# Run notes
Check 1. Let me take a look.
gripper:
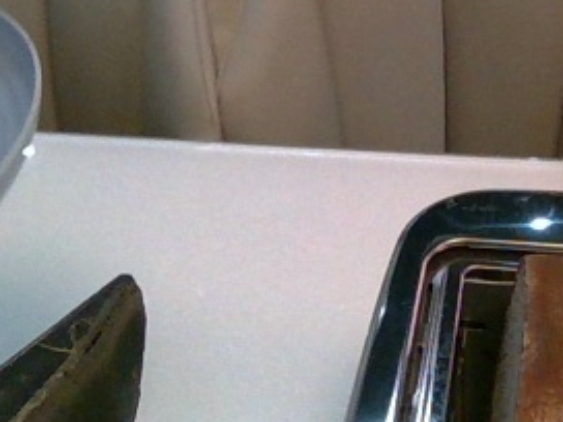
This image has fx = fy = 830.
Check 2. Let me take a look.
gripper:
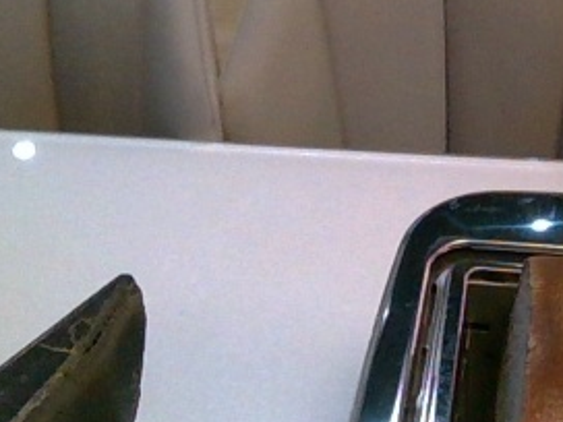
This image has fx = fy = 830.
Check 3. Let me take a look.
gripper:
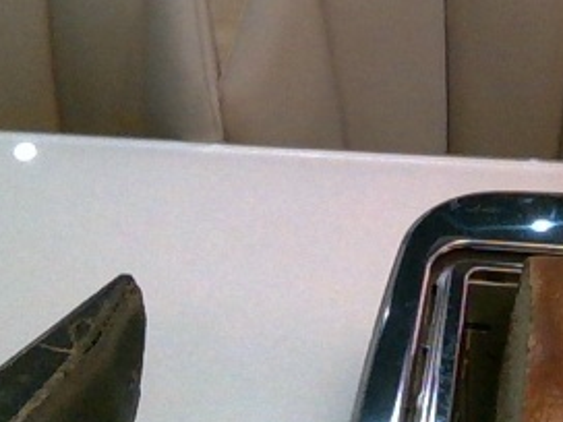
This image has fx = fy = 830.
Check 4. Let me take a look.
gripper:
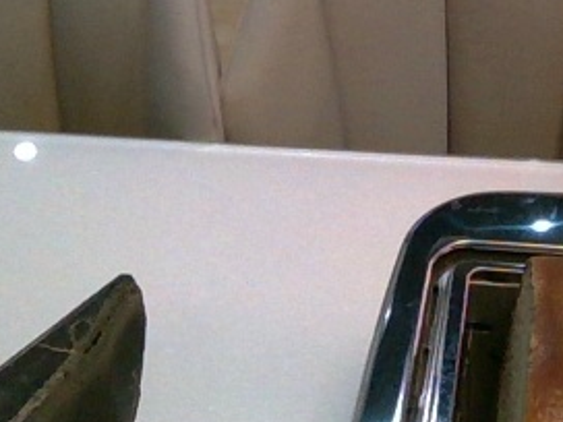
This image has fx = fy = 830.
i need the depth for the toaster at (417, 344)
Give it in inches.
11.9 in.
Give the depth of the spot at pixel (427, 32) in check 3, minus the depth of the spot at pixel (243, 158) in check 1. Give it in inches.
4.7 in.
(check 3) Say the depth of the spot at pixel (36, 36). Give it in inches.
36.4 in.
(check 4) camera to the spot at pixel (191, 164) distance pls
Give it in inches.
29.2 in.
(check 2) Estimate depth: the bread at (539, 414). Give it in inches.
8.5 in.
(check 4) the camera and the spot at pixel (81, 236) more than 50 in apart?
No.
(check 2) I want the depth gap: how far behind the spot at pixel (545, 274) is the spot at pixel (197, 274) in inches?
14.5 in.
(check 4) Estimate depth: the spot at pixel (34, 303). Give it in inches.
24.6 in.
